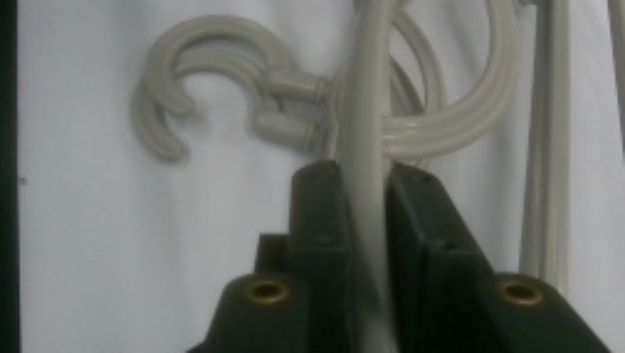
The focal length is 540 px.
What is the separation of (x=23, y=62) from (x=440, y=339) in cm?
22.8

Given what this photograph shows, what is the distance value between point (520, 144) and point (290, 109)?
0.12 metres

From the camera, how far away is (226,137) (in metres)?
0.24

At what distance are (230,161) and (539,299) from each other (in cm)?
18.0

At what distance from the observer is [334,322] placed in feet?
0.25

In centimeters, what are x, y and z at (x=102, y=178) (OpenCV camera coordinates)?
(-8.7, 0.1, 22.2)

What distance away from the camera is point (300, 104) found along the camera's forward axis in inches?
9.88

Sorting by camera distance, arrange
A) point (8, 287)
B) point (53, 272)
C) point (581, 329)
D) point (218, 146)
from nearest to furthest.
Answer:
point (581, 329), point (53, 272), point (218, 146), point (8, 287)

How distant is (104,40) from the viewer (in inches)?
9.75

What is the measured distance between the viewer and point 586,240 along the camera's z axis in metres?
0.26

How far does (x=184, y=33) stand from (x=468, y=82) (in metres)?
0.15

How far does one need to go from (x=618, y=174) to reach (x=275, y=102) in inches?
7.07

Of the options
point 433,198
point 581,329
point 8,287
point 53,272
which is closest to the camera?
point 581,329

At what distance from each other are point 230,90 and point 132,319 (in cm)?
11.0

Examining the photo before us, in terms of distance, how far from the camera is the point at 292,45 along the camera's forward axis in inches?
10.51

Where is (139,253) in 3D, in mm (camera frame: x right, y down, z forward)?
(-69, 30, 214)

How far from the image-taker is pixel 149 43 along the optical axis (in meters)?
0.25

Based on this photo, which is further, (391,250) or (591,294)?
(591,294)

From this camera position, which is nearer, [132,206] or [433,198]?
[433,198]

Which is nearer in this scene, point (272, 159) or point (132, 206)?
point (132, 206)

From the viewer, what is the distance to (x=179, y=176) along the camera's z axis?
0.23m

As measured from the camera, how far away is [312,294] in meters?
0.08

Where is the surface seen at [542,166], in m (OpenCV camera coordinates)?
(0.102, -0.004, 0.238)
